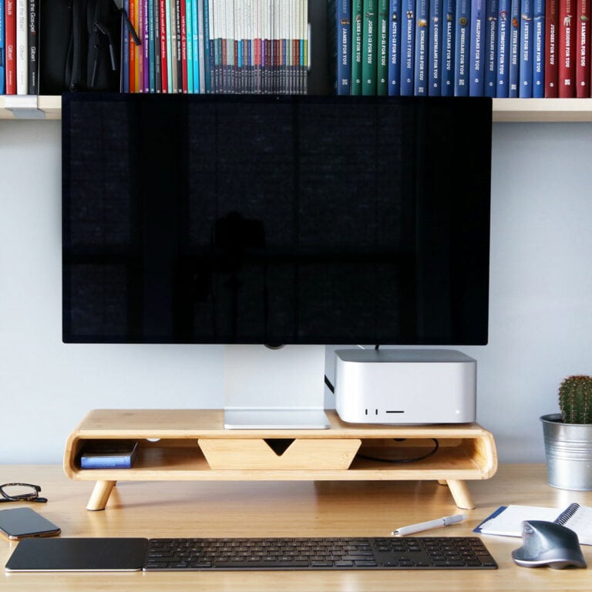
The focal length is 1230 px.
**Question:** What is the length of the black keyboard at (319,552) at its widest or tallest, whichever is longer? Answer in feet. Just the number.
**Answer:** 1.4

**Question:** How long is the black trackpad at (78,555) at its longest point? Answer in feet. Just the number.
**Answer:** 0.5

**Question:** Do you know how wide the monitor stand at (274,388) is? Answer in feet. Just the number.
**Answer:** 0.5

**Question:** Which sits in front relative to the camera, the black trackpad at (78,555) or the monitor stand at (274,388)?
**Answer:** black trackpad

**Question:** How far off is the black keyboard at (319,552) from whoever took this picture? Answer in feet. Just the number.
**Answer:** 4.9

